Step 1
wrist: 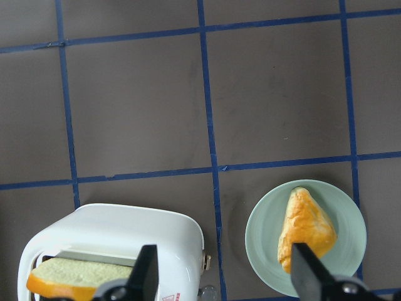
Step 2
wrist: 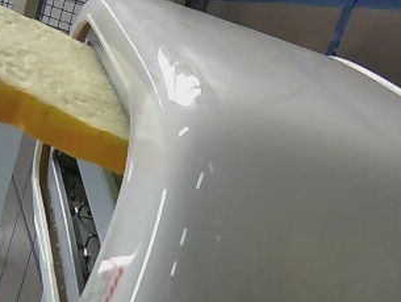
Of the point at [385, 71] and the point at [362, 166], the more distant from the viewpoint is the point at [385, 71].
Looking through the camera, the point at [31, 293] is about 106.3 cm away.
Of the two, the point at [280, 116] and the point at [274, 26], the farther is the point at [274, 26].
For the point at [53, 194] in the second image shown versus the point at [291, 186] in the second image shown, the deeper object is the point at [53, 194] in the second image shown.
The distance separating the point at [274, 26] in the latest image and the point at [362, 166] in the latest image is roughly 31.1 cm.
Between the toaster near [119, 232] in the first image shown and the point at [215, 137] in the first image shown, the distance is 22.1 cm.
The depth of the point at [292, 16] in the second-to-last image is 48.5 cm.
